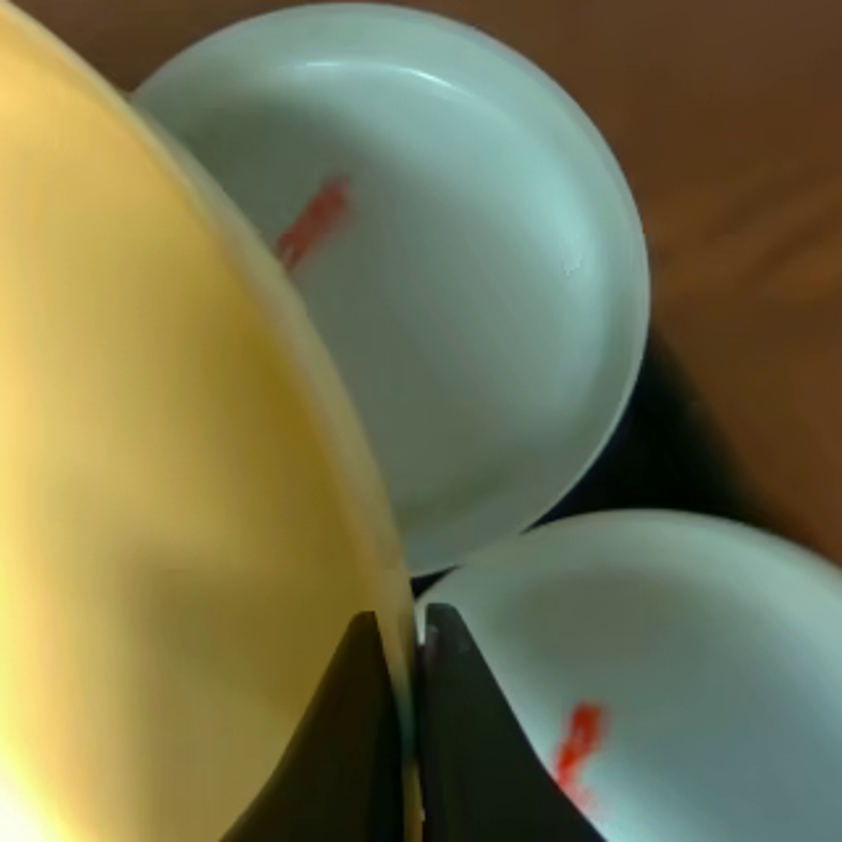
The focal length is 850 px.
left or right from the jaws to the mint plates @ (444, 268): right
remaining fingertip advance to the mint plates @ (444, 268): 210 millimetres
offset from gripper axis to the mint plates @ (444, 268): 20 millimetres right, 20 millimetres down
